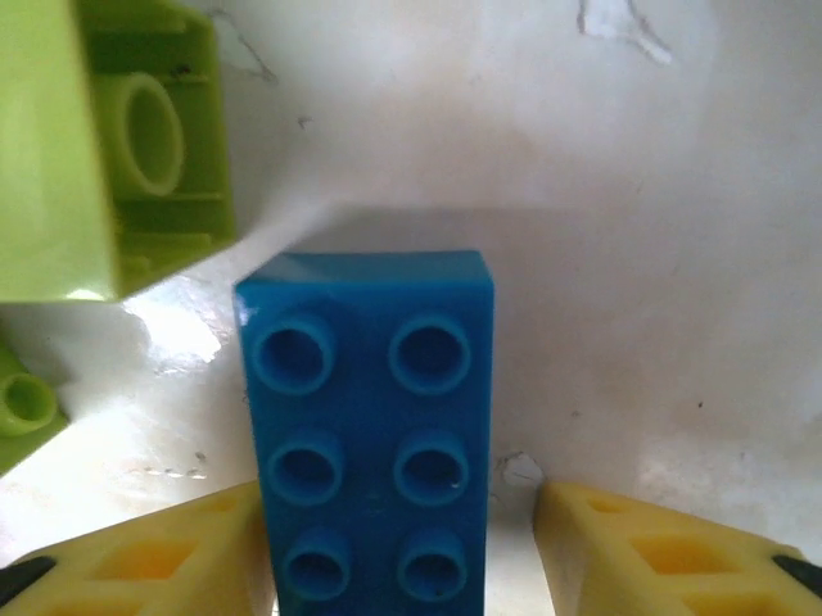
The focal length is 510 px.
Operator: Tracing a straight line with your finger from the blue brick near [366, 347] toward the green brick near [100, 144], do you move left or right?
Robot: Left
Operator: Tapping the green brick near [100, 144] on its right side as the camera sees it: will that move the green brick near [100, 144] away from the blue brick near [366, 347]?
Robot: Yes
